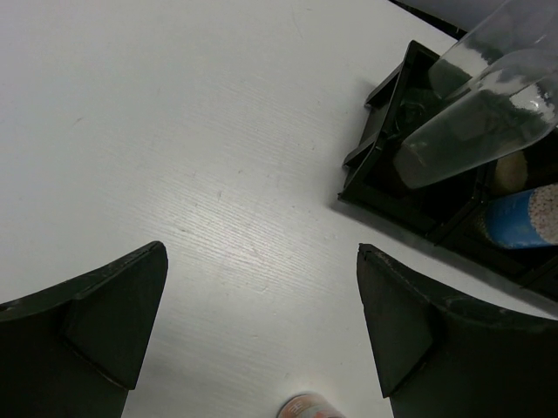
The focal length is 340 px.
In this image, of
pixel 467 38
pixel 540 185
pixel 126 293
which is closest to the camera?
pixel 126 293

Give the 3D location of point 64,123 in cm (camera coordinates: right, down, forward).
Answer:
(-20.3, -8.7, 33.2)

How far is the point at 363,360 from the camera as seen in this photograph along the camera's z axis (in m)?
0.35

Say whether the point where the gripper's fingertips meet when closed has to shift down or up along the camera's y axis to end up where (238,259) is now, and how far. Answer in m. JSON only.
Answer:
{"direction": "down", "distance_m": 0.031}

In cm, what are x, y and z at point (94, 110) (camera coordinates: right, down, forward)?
(-17.9, -10.3, 34.1)

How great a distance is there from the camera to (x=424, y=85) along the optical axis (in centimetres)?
35.7

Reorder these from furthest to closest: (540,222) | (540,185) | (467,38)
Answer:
(540,185) > (540,222) > (467,38)

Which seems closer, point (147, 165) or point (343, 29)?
point (147, 165)

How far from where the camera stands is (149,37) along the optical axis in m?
0.37

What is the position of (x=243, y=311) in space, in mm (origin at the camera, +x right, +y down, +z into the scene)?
(-28, 96, 333)

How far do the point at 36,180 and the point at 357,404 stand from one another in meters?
0.38

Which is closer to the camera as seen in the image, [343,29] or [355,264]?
[355,264]

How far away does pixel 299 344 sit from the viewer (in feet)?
1.11

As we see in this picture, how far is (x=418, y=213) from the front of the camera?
0.35 m

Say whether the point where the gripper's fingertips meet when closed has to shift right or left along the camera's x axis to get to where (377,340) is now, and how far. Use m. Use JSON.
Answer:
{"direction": "right", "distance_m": 0.042}

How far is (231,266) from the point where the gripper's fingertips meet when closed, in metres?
0.20

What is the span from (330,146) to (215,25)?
19.4cm

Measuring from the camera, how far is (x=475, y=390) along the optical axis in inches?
2.55

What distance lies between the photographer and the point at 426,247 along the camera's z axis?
1.304 feet

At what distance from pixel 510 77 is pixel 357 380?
0.965 feet

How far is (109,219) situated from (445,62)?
0.35 meters

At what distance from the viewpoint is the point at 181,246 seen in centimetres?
33.3

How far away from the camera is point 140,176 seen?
0.34 meters

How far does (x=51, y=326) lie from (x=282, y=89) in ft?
1.22

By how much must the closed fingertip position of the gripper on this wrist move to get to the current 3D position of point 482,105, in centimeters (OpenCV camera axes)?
(14.8, -8.9, 8.0)

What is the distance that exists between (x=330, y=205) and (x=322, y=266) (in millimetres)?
68

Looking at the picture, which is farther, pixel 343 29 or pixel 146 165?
pixel 343 29
